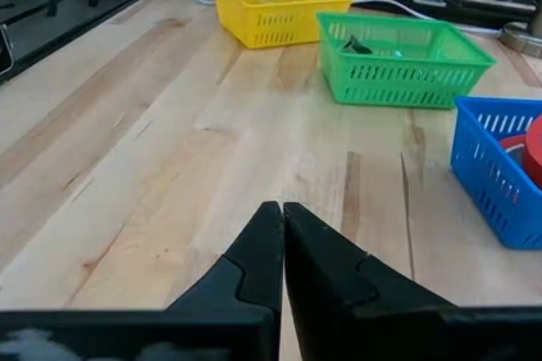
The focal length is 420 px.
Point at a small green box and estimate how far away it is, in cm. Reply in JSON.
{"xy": [424, 67], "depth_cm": 37.9}
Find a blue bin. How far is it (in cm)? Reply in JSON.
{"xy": [538, 220], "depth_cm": 24.7}
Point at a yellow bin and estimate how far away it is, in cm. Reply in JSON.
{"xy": [250, 17], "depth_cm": 47.3}
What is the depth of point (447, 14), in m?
0.651
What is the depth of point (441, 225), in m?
0.286
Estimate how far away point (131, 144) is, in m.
0.330
